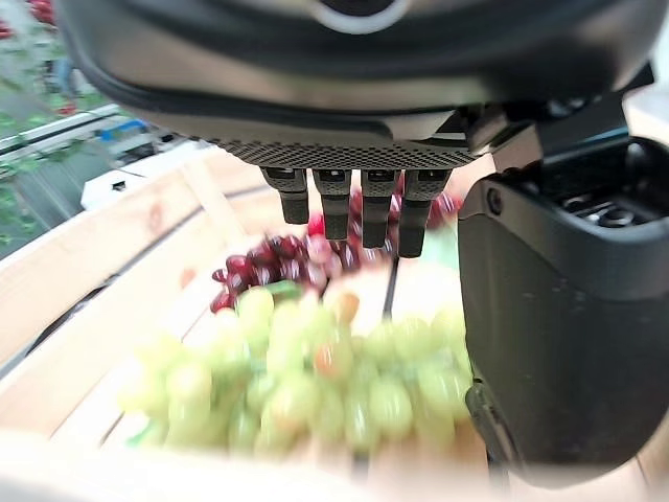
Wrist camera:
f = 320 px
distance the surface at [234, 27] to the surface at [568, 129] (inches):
2
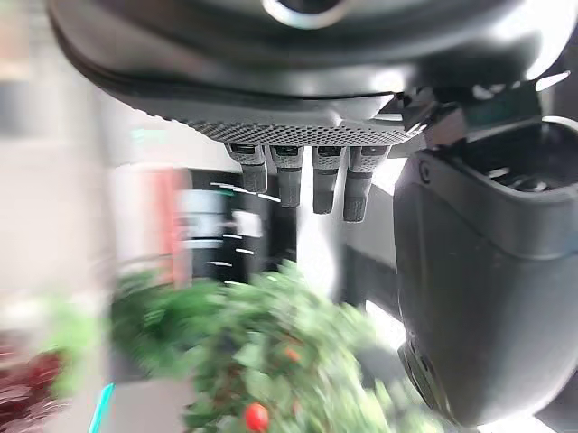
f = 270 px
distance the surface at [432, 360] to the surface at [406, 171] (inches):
2
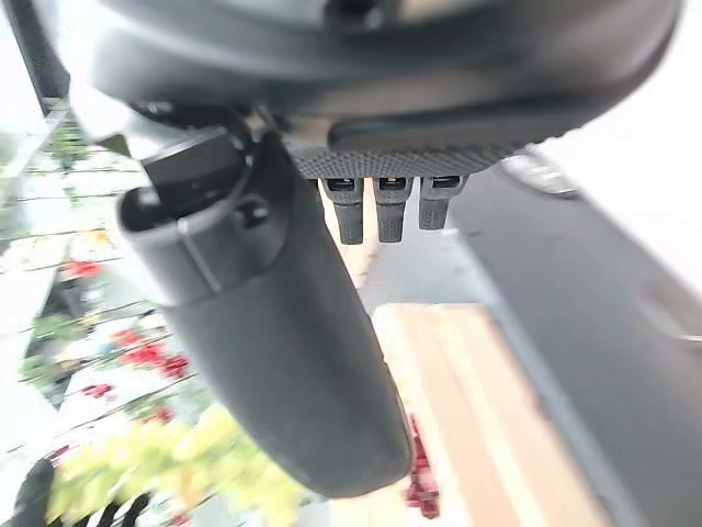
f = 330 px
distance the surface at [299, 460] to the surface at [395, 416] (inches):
1
